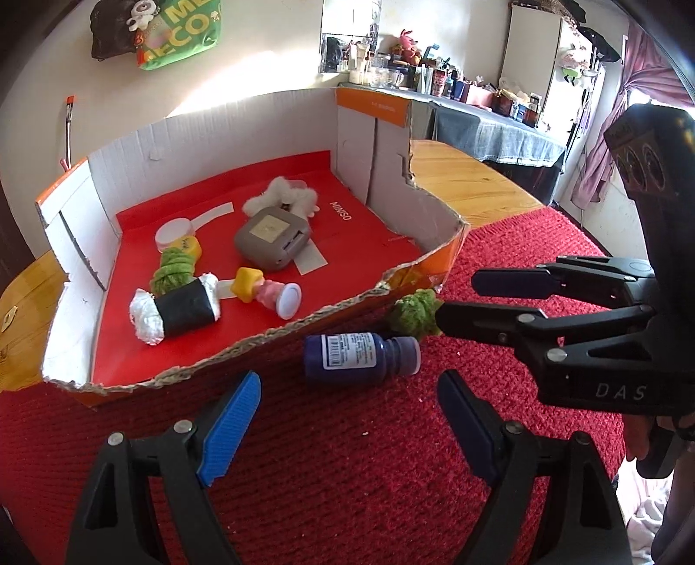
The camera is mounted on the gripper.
the cloth-draped side counter at (491, 130) distance from viewpoint: 28.9in.
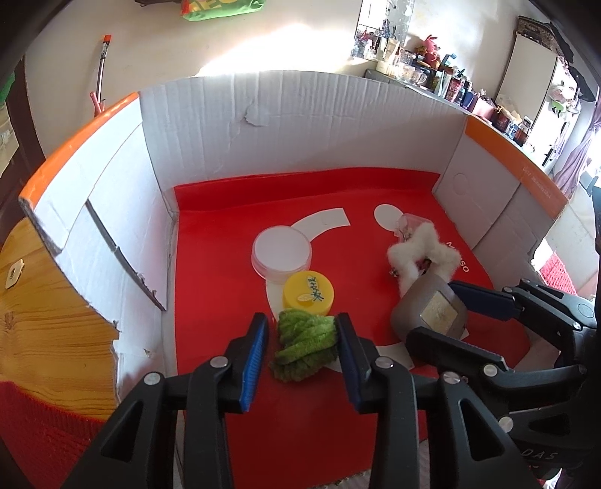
the white-lidded jar at (282, 252) distance from viewpoint: 5.7in.
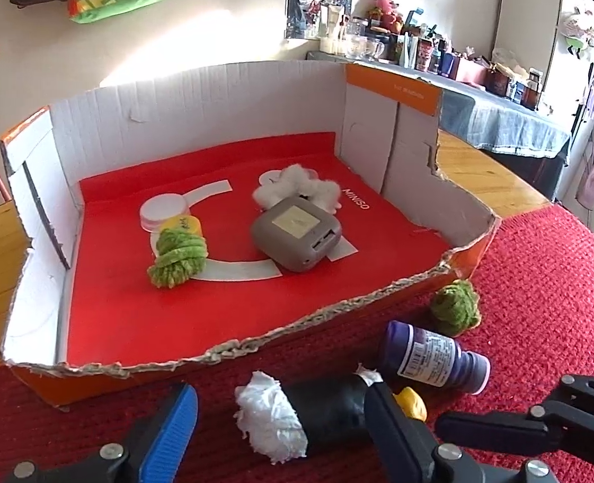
the point at (223, 282) distance from viewpoint: 7.5in.
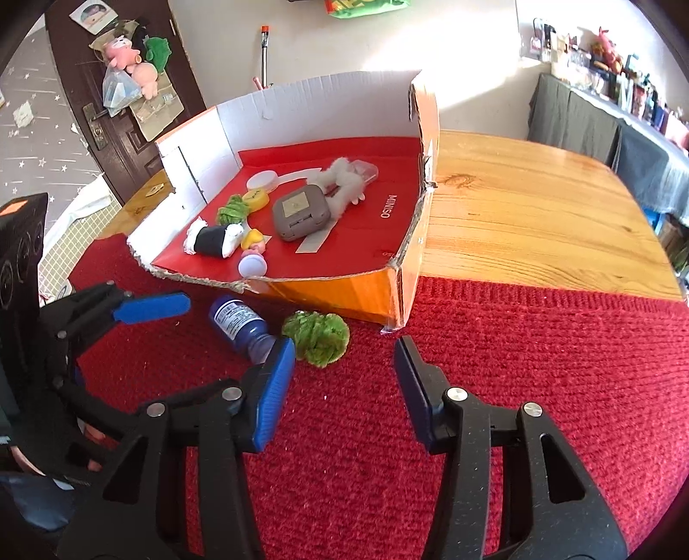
the red knitted cloth at (538, 366) distance from viewpoint: 4.5in.
